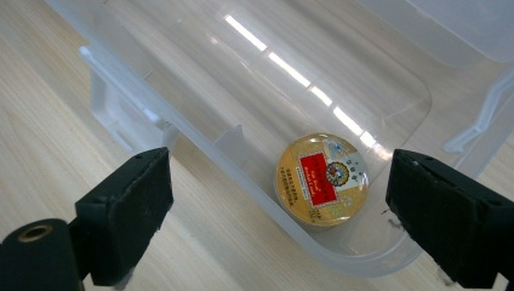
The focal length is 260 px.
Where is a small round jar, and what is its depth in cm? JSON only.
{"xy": [321, 178], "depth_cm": 19.4}
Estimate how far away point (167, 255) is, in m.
0.210
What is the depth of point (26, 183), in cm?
22.4
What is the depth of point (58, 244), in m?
0.055
